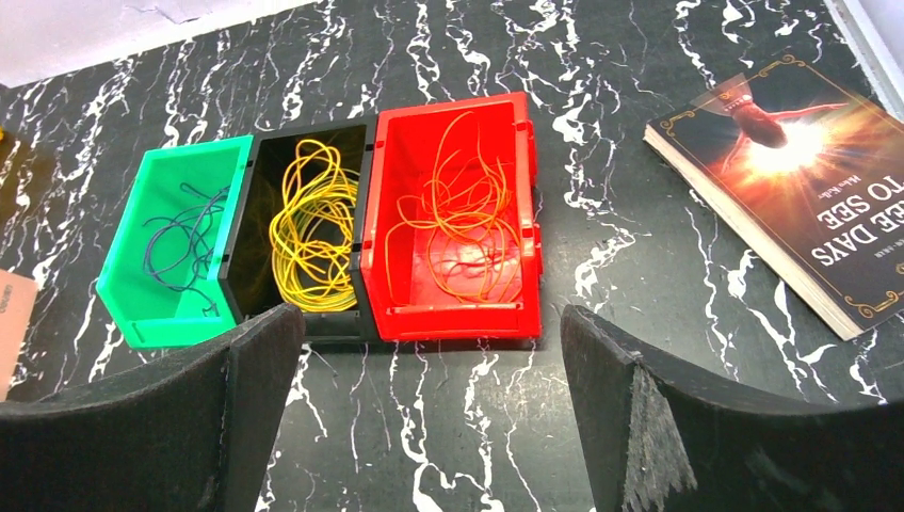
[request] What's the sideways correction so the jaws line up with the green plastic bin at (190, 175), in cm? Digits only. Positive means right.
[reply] -24.6
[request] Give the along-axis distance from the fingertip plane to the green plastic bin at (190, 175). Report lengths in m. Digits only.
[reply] 0.274
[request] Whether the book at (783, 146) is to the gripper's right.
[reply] Yep
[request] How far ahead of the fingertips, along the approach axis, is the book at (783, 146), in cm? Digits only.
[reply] 20.7
